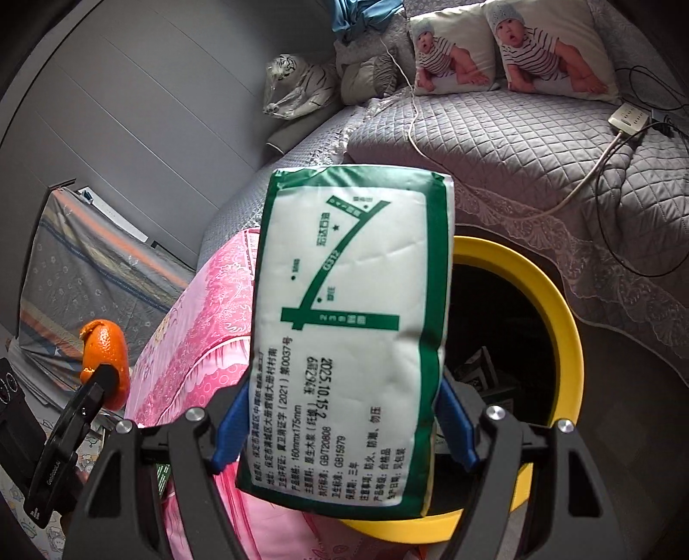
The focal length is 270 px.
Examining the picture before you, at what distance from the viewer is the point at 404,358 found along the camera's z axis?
0.276 feet

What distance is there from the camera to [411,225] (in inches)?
3.78

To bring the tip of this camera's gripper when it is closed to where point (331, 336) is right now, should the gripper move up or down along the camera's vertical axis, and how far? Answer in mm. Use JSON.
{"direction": "up", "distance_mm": 22}

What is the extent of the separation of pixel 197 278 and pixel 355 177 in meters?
0.643

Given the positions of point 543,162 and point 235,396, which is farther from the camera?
point 543,162

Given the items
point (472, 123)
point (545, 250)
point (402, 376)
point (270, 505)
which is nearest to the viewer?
point (402, 376)

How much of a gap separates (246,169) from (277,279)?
2.016 metres

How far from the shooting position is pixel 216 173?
1.653 m

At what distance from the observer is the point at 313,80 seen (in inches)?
53.32

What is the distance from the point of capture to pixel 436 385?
3.32 inches

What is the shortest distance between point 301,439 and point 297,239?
2.89 inches

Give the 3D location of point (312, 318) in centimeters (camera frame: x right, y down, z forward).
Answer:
(-1.1, 0.9, 8.9)

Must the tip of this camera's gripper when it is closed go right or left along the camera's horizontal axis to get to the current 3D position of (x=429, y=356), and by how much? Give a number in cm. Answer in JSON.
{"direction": "right", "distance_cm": 2.8}

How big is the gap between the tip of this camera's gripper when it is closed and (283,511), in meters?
0.203

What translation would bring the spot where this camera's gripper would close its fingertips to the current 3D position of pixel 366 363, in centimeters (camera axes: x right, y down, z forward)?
(0.6, -1.4, -4.5)

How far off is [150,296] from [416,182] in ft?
5.864

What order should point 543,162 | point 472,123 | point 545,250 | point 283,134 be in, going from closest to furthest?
point 543,162 → point 545,250 → point 472,123 → point 283,134

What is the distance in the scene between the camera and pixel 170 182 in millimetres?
1513

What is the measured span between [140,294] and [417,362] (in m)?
1.811

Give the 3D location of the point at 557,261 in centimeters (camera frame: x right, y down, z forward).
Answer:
(42.8, -6.5, 40.1)

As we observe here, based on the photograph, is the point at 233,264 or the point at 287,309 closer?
the point at 287,309

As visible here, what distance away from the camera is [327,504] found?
78 mm

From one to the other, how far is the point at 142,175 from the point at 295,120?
119.2 centimetres

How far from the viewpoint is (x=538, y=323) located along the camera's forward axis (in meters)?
0.174

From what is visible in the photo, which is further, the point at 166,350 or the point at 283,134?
the point at 283,134

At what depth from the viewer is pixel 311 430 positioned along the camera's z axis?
0.083 meters

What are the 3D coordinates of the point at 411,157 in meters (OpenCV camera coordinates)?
(0.185, -0.376, 0.651)
